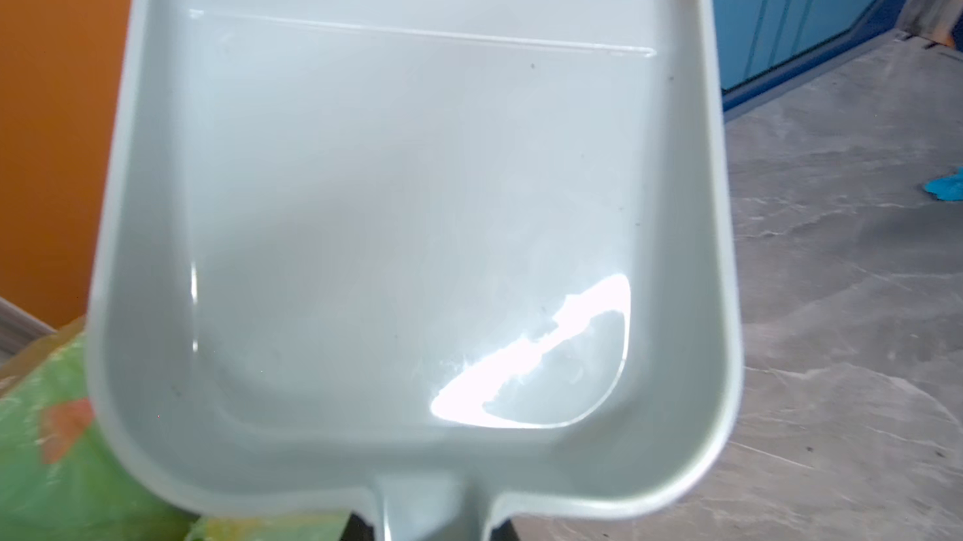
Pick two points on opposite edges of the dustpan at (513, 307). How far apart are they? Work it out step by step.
Real span ≈ 12.1 cm
Endpoints: (95, 263), (739, 332)
Apparent span = sqrt((739 - 95)^2 + (332 - 263)^2) = 648 px
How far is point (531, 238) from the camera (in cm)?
10.5
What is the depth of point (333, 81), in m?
0.102
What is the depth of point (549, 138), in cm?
10.8
